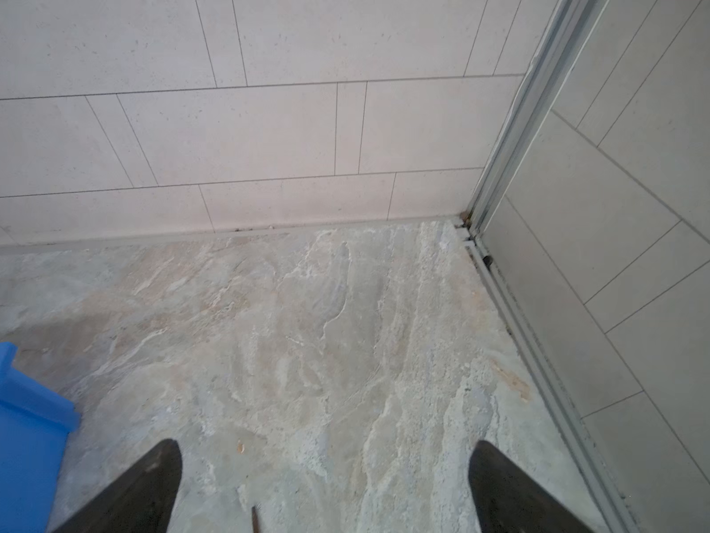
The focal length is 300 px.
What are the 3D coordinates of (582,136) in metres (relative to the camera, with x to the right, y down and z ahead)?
(0.254, -0.136, 0.370)

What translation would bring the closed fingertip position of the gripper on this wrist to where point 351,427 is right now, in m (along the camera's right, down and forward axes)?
(0.004, 0.106, 0.221)

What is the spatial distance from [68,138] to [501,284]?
630 millimetres

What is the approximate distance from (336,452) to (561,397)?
29.4 cm

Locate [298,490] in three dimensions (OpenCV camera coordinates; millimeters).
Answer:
(-55, 200, 276)

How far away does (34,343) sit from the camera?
343 millimetres

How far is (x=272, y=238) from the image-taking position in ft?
1.577

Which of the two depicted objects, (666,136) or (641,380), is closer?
(666,136)

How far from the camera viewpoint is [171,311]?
0.385 m

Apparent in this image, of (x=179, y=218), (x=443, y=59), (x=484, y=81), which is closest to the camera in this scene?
(x=443, y=59)

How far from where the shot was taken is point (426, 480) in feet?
0.955

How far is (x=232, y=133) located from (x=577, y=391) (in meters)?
0.533

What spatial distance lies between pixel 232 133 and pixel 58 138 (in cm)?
20.7

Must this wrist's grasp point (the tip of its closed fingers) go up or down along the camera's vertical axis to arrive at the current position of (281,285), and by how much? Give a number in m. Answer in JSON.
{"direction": "up", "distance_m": 0.027}

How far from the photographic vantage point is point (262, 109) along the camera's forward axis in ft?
1.236

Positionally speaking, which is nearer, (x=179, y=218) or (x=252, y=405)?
(x=252, y=405)

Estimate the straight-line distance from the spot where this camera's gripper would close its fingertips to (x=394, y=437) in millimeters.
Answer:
251

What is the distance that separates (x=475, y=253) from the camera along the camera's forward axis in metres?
0.513

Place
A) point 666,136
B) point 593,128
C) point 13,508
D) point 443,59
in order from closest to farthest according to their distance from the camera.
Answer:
point 13,508, point 666,136, point 593,128, point 443,59

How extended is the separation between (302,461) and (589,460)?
322 mm

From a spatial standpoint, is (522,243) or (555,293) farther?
(522,243)

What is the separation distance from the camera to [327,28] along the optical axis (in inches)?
13.21

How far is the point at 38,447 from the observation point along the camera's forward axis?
243 mm

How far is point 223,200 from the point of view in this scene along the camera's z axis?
450mm

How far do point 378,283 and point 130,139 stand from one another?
371 millimetres

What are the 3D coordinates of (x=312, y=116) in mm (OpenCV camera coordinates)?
(-59, -185, 398)

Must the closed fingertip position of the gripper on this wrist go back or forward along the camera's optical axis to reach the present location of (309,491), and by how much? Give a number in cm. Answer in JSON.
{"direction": "forward", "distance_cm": 18.3}
